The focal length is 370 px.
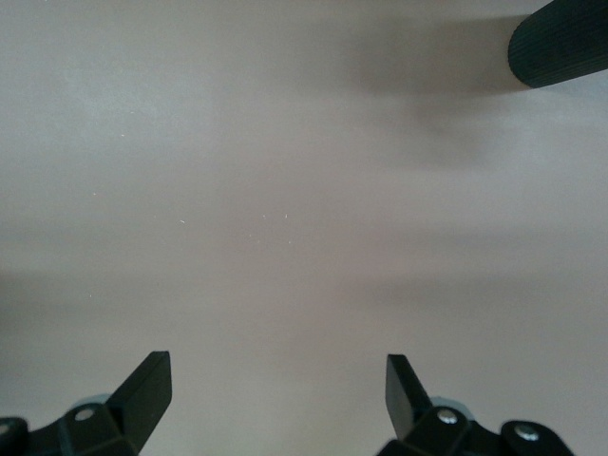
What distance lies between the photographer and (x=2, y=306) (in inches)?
22.22

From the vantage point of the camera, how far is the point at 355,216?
54.0cm

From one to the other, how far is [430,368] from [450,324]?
0.267 feet

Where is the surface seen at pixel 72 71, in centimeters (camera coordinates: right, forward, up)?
(-31.8, 49.5, 21.5)

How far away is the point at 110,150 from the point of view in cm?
51.7

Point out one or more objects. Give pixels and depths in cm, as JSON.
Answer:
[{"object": "black ribbed cylinder", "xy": [560, 44], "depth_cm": 38.9}]

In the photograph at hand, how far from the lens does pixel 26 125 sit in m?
0.509

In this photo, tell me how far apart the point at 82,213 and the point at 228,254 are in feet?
0.727

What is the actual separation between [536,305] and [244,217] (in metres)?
0.474

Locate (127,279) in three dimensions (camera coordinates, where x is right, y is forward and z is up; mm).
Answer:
(-272, 558, -77)

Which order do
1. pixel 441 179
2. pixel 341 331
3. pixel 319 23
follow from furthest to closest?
pixel 341 331
pixel 441 179
pixel 319 23

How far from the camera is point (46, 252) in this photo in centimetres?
54.7

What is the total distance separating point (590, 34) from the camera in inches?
13.60

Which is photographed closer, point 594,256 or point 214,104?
point 214,104

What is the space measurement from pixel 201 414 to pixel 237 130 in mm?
464

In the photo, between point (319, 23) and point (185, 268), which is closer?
point (319, 23)

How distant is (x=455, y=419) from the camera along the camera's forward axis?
102mm

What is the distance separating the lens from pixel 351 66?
49.7cm
